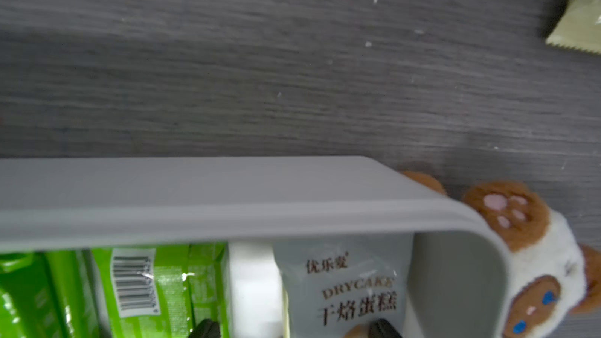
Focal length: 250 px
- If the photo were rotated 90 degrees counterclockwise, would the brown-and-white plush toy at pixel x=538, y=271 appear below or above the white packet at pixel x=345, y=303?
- Above
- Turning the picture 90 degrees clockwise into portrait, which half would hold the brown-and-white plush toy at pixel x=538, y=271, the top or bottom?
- Bottom
